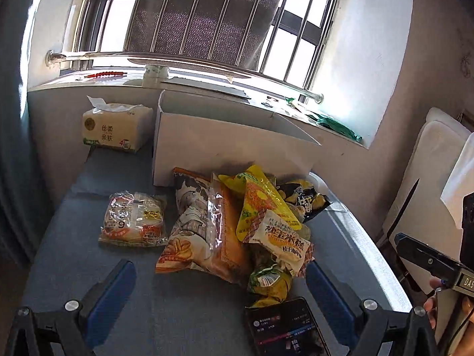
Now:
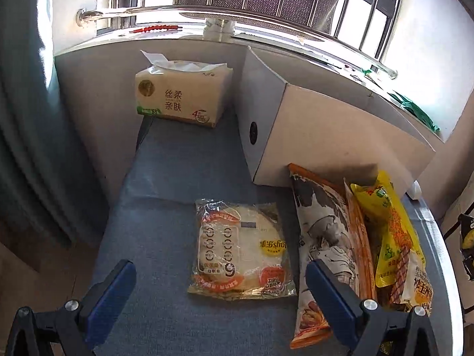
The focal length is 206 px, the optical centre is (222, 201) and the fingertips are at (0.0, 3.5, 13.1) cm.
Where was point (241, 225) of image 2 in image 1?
[133, 202]
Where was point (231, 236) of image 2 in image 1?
[126, 207]
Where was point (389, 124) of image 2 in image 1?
[259, 129]
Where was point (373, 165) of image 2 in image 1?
[251, 163]
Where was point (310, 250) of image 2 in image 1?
[179, 216]
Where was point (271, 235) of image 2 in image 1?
[153, 209]
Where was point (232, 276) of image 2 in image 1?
[122, 228]
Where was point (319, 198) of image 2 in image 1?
[188, 183]
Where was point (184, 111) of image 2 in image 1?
[114, 141]
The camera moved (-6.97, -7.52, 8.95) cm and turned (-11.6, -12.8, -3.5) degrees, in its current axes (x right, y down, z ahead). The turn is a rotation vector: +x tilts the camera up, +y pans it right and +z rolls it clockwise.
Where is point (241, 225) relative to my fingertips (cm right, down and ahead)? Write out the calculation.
In image 1: (133, 202)
Lens distortion: small
With the camera's turn undone = (133, 202) rotated by (11.6, 12.8, 3.5) degrees = (184, 157)
Shift in y = 157 - 225 = -68 px
Pixels from centre = 157 - 201 = -44 px
Depth = (focal length * move down - pixels from centre * move ahead) / shift = (206 * (-7.52) - (-44) * 8.95) / (-68) = (-1549.12 - (-393.8)) / (-68) = -1155.32 / (-68) = 17.0 cm
Right of the camera = (x - centre x) * depth / focal length = (241 - 222) * 17.0 / 206 = 1.6 cm
Down from the camera = (y - centre y) * depth / focal length = (225 - 201) * 17.0 / 206 = 2.0 cm
Offset = (right, down, depth) - fingertips = (1.6, 2.0, 17.0) - (0.0, 3.5, 13.1) = (1.6, -1.5, 3.9) cm
Between the fingers? no
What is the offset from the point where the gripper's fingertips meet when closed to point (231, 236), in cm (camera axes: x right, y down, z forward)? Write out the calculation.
In image 1: (126, 207)
Lens distortion: small
With the camera's turn undone = (126, 207) rotated by (11.6, 12.8, 3.5) degrees = (178, 162)
Shift in y = 162 - 236 = -74 px
Pixels from centre = 162 - 201 = -39 px
Depth = (focal length * move down - pixels from centre * move ahead) / shift = (206 * (-7.52) - (-39) * 8.95) / (-74) = (-1549.12 - (-349.05)) / (-74) = -1200.07 / (-74) = 16.2 cm
Right of the camera = (x - centre x) * depth / focal length = (231 - 222) * 16.2 / 206 = 0.7 cm
Down from the camera = (y - centre y) * depth / focal length = (236 - 201) * 16.2 / 206 = 2.8 cm
Offset = (right, down, depth) - fingertips = (0.7, 2.8, 16.2) - (0.0, 3.5, 13.1) = (0.7, -0.7, 3.1) cm
Between the fingers? no
